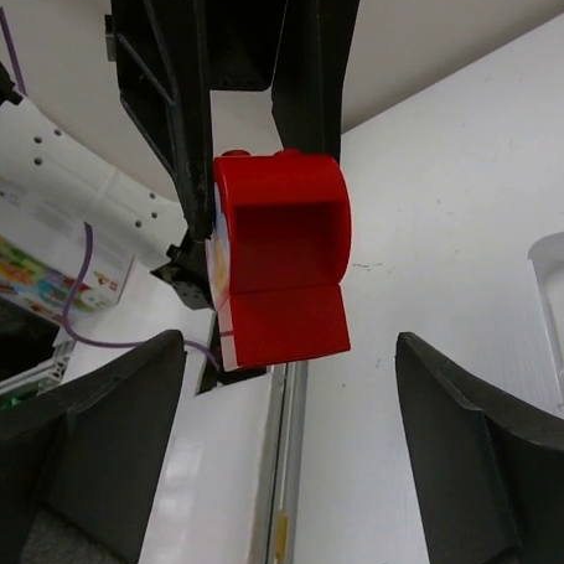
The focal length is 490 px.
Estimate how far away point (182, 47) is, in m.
0.134
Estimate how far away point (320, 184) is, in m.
0.125
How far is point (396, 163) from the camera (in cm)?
60.9
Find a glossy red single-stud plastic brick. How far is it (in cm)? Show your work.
Position in the image: (278, 251)
Endpoints: (277, 154), (282, 362)
Size in the image = √((282 - 277)² + (362 - 154)²) = 208 px
True size ≈ 5.5 cm
Distance = focal length · true size / size in the image = 490 · 5.5 / 208 = 13.0 cm
